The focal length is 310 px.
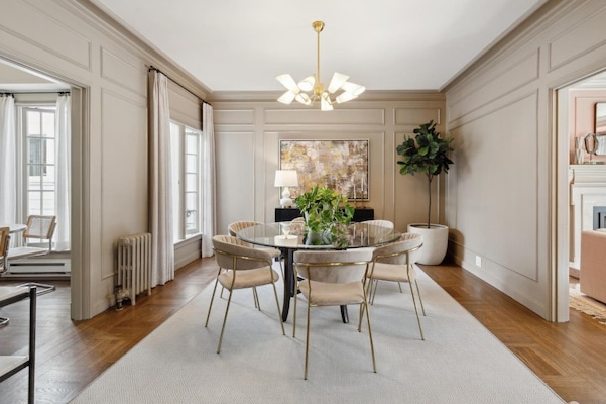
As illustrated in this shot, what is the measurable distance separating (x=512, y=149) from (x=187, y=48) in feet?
13.5

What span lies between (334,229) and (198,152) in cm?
350

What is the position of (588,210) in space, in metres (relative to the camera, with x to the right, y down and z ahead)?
(4.20, 0.13, 4.51)

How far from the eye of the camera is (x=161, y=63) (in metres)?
4.28

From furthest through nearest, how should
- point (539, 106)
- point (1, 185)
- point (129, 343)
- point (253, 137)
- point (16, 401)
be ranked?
point (253, 137), point (1, 185), point (539, 106), point (129, 343), point (16, 401)

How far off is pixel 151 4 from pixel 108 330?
117 inches

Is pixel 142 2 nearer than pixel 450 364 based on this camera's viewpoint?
No

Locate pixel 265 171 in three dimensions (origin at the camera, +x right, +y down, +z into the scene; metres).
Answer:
(-0.69, -0.57, 5.86)

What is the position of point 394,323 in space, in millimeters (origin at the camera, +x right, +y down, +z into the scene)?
(850, 1124, 2871)

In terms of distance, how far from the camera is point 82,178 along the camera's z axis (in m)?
3.05

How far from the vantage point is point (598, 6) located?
241 cm

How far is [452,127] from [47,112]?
6318 millimetres

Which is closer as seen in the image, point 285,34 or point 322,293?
point 322,293

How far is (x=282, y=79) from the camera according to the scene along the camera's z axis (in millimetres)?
3208

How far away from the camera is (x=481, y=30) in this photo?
11.0ft

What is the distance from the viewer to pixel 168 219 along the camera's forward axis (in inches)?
167

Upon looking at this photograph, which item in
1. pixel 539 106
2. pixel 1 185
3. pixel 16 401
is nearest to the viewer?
pixel 16 401

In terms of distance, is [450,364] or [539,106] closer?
[450,364]

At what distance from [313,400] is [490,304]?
2.51 metres

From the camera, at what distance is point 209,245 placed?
562cm

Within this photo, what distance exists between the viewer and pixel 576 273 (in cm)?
434

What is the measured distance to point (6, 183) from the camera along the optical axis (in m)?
4.38

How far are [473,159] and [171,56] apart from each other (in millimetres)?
4467
